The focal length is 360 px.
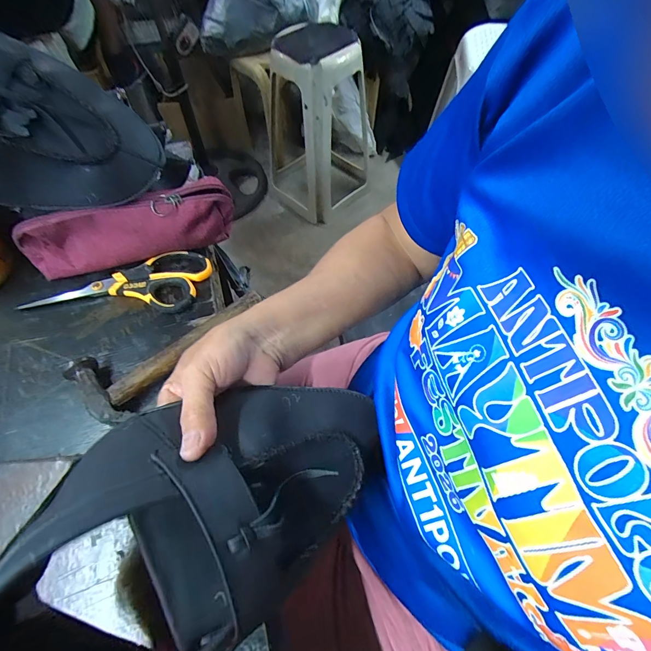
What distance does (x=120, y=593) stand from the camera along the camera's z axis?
0.251 m

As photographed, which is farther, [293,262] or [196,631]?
[293,262]

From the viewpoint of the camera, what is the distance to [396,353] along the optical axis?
11.25 inches

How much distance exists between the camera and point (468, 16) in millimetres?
1408

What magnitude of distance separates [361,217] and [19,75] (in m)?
1.340

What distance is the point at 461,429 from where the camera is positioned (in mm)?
211

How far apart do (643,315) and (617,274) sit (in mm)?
19

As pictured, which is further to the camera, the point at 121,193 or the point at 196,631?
the point at 121,193

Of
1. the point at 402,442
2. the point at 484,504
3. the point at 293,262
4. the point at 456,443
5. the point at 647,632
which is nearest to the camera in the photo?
the point at 647,632

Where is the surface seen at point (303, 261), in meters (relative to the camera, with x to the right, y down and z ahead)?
(-0.094, -0.272, 1.509)

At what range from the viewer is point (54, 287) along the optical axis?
40.8cm

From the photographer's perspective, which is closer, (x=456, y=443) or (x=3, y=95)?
(x=456, y=443)

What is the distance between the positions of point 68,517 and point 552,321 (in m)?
0.253

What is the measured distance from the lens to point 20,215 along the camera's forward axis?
405mm

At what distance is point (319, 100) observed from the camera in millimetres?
1075

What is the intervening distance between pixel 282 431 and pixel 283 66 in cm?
114.1

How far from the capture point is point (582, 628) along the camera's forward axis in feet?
0.521

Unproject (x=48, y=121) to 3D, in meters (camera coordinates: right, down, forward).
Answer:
(-0.264, -0.194, 0.341)

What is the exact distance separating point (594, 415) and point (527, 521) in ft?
0.200

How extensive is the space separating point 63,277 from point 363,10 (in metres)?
1.286

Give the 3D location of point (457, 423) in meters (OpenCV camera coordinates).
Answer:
(0.079, 0.059, 0.214)

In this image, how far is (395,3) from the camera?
1.157 m

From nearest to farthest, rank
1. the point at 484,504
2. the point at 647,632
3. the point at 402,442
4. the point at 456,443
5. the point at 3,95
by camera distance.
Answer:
the point at 647,632 < the point at 484,504 < the point at 456,443 < the point at 402,442 < the point at 3,95
